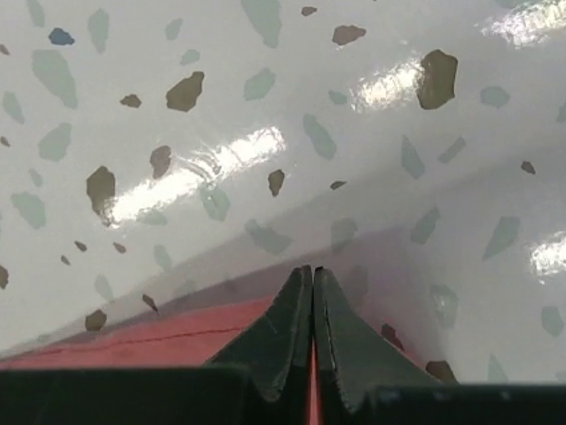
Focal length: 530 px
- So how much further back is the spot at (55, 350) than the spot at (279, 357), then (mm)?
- 169 millimeters
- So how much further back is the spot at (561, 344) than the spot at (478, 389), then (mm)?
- 145 millimeters
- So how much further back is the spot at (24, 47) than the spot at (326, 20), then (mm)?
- 40 millimeters
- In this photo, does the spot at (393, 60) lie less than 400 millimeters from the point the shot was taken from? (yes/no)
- yes
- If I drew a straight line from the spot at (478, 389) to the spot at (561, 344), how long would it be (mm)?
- 173 millimeters
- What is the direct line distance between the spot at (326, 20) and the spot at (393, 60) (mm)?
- 26 millimeters
